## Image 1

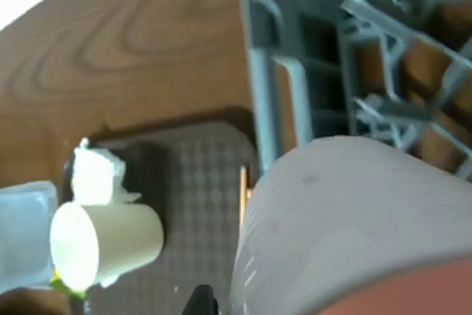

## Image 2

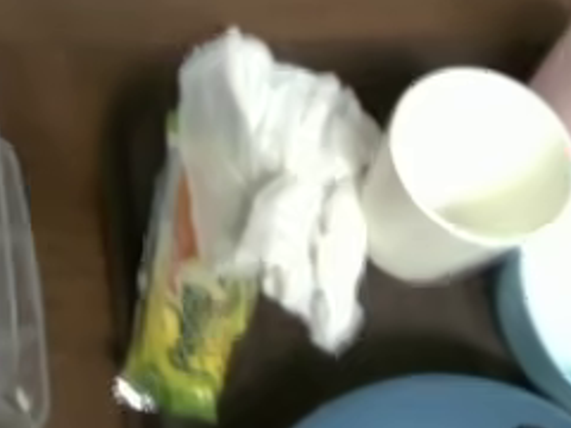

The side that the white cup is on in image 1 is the left.
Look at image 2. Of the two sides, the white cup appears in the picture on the right.
